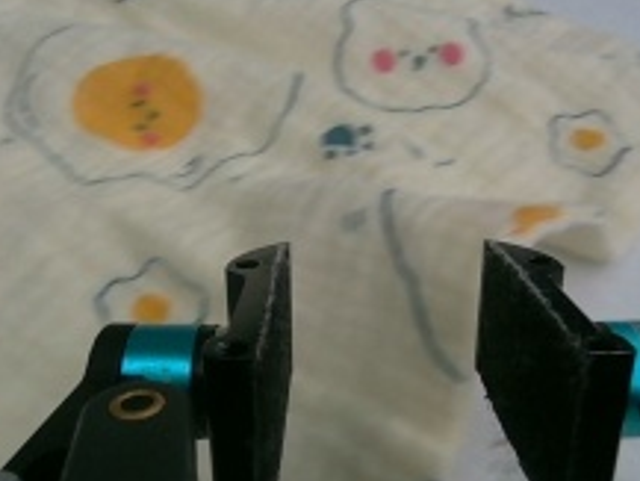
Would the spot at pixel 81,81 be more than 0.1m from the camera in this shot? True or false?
true
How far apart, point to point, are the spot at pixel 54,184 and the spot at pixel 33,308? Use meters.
0.042m
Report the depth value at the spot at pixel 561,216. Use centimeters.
I'd say 18.6cm.
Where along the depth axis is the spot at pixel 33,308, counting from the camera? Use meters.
I'd estimate 0.156m.
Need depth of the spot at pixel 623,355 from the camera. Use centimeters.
Roughly 7.0cm from the viewpoint.
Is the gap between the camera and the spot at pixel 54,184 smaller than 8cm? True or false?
false
